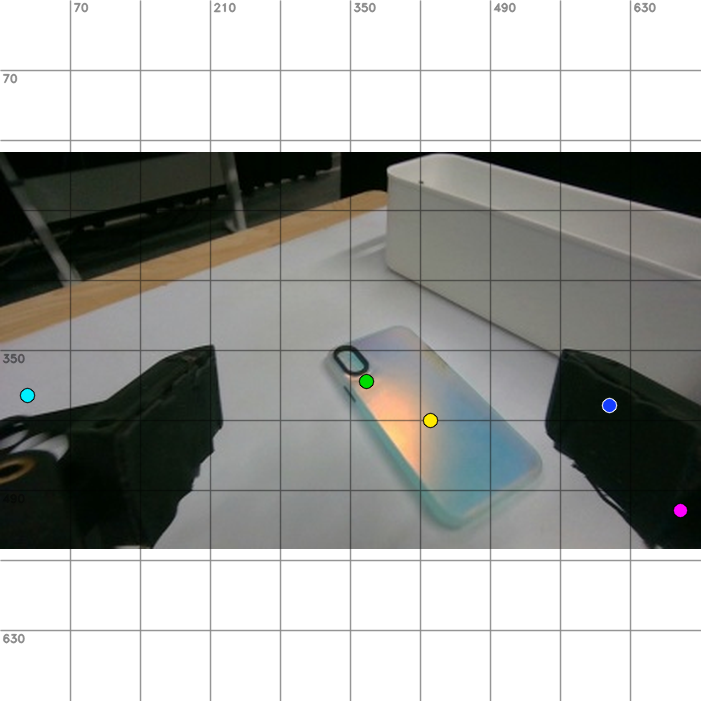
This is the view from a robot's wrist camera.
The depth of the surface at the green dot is 25.8 centimetres.
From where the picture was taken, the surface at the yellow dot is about 23.4 centimetres away.
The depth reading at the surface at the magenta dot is 6.3 centimetres.
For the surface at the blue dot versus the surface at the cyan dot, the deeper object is the surface at the cyan dot.
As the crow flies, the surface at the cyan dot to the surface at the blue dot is 31.8 centimetres.
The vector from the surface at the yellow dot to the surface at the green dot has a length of 5.3 centimetres.
